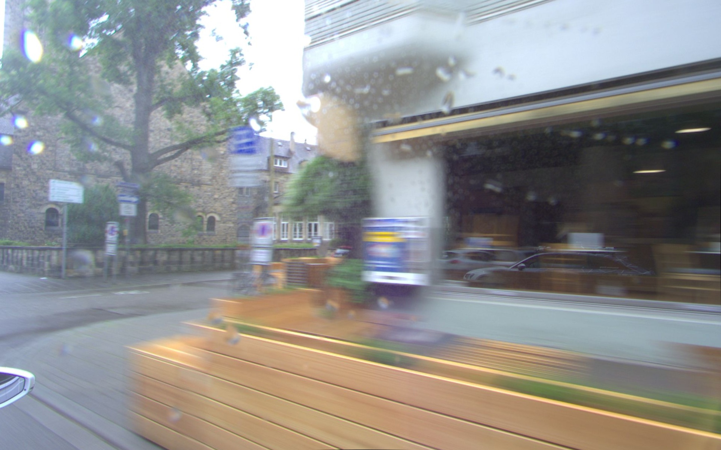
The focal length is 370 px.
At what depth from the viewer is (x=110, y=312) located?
7.87 metres

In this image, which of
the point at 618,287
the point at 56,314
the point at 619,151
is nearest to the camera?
the point at 618,287

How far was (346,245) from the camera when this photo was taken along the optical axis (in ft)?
26.5

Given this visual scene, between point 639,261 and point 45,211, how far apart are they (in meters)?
36.3

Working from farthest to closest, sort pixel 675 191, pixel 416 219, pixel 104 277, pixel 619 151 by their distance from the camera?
1. pixel 104 277
2. pixel 675 191
3. pixel 619 151
4. pixel 416 219

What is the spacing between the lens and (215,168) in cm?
3509

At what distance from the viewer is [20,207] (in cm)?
2746

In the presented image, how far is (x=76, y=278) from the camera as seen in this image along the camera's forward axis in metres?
13.7

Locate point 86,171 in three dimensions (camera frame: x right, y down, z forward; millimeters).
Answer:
(-22091, -4643, 29658)

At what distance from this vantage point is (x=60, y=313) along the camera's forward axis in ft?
25.1

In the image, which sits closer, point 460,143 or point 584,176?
point 460,143

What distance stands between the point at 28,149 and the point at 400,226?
34.2 m

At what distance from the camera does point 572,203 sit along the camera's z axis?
10.5m

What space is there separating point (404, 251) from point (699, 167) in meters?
8.61

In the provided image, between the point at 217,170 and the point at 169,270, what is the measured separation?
19.9 m

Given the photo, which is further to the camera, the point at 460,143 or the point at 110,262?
the point at 110,262

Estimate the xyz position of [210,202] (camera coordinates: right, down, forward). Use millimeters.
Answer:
(-14234, -2662, 34764)

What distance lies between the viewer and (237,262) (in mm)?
20572

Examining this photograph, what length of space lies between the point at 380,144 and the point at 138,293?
8.78 m

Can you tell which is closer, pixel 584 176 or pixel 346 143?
pixel 346 143

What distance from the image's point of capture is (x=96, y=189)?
28248 mm

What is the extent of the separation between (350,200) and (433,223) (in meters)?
1.42

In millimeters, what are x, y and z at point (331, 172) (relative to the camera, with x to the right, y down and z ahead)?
(-547, -1033, 6689)
